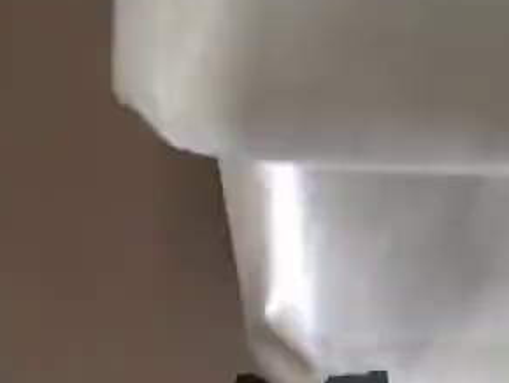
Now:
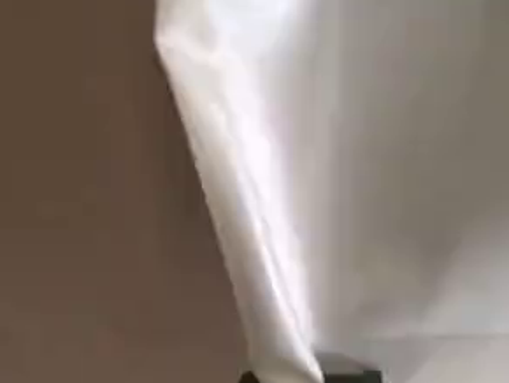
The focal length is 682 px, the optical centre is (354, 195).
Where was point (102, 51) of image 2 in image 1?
[148, 274]
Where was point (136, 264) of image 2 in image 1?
out of view
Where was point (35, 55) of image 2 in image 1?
[93, 271]
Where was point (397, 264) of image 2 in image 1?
out of view
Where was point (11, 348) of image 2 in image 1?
out of view
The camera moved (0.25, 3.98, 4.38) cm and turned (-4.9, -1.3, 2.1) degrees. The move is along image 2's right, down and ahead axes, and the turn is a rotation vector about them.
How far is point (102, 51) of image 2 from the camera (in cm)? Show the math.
Same point in image 1: (148, 274)
Lens distortion: small
Corrected for the turn = (148, 274) rotated by (4.9, 1.3, -2.1) degrees = (168, 222)
Parallax in y = 222 - 51 = 171 px
Pixels from centre = 222 - 195 = 27 px
Depth = (focal length * move down - pixels from centre * move ahead) / parallax = (682 * 3.98 - 27 * 4.38) / 171 = (2714.36 - 118.26) / 171 = 2596.1 / 171 = 15.2 cm
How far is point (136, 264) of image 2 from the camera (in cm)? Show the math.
Same point in image 1: out of view, so can't triangulate
Depth ~ 19.5 cm
